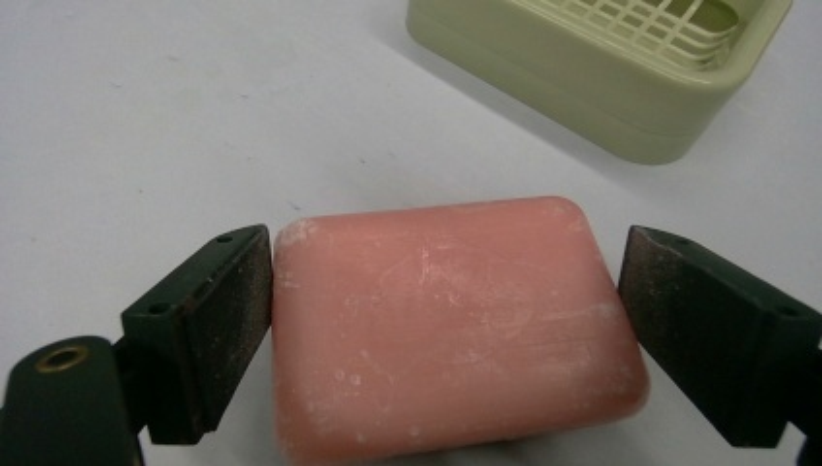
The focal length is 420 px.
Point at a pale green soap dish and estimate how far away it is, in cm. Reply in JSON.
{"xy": [629, 66], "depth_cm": 12.6}
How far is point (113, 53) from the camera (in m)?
0.16
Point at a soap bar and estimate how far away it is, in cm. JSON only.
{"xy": [454, 340], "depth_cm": 7.5}
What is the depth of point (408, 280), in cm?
8.0
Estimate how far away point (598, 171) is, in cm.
14.4
